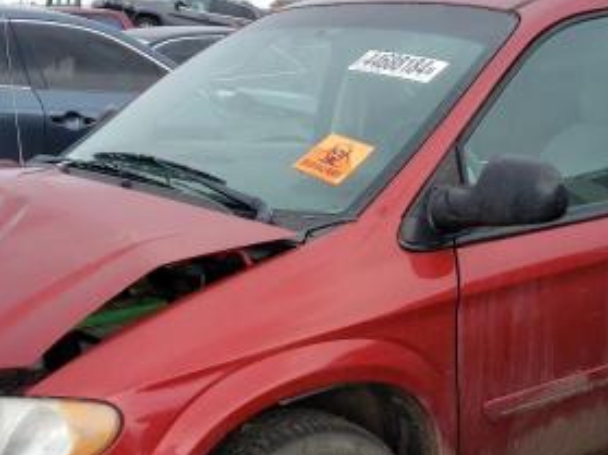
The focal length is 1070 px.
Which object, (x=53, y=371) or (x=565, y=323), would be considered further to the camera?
(x=565, y=323)

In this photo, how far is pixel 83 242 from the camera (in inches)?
101

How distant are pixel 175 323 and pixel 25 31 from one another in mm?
4801

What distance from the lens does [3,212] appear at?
9.19 ft

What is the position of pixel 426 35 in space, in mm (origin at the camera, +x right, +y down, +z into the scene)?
(361, -560, 3206)

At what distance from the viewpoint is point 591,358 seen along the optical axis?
307 cm

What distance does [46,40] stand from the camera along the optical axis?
6842 millimetres

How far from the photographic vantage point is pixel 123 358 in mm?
2350

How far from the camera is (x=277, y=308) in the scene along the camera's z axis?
250 centimetres

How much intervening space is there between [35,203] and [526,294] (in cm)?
131

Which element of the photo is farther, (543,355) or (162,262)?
(543,355)

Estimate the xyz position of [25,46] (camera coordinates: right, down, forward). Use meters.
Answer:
(-1.68, -1.08, 6.76)

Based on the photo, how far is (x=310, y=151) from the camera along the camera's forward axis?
302 centimetres

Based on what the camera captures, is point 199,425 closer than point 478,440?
Yes

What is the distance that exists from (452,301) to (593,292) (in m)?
0.52

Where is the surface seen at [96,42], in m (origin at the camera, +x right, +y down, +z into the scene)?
(-1.30, -1.16, 7.00)

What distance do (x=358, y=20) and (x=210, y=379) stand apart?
5.01 ft

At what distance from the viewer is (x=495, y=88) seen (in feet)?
9.68

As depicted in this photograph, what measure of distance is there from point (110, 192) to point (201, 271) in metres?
0.41

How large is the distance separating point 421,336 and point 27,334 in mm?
963

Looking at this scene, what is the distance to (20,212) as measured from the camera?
9.08 feet
